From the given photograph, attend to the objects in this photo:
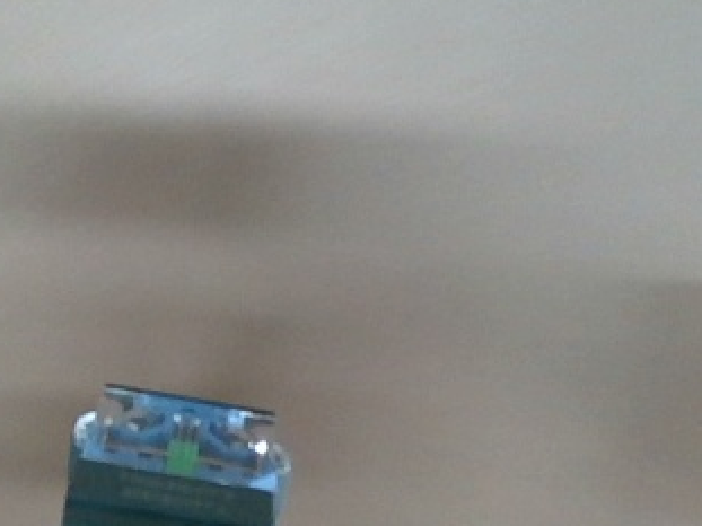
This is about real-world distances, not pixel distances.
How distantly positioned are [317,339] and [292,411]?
0.080 ft

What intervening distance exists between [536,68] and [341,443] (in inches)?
4.99

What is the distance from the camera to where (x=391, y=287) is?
26.9cm

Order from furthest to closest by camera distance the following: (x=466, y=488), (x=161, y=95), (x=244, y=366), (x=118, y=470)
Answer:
(x=466, y=488), (x=244, y=366), (x=161, y=95), (x=118, y=470)

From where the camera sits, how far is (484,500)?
288mm

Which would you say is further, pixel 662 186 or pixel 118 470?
pixel 662 186

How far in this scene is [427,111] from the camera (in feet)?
0.85

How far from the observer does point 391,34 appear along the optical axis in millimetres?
254

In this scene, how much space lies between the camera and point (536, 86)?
264mm

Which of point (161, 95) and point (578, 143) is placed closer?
point (161, 95)

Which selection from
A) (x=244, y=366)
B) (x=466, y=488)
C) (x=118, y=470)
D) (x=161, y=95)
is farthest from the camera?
(x=466, y=488)

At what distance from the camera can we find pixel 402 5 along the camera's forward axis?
0.25 metres

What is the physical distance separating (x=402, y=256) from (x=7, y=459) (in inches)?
5.40

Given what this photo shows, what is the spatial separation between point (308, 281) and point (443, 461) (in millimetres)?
74

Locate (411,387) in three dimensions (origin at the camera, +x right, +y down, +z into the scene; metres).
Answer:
(0.018, 0.039, 0.277)

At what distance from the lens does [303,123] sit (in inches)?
10.02

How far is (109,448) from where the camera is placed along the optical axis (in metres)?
0.14

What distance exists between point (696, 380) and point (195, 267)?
0.16 m

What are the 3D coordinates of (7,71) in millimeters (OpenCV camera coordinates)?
(-97, -55, 237)

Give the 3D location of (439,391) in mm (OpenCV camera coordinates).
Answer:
(27, 40, 278)

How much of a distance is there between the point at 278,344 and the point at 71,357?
0.208ft

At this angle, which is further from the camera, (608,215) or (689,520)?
(689,520)

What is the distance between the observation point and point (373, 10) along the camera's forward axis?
0.25m
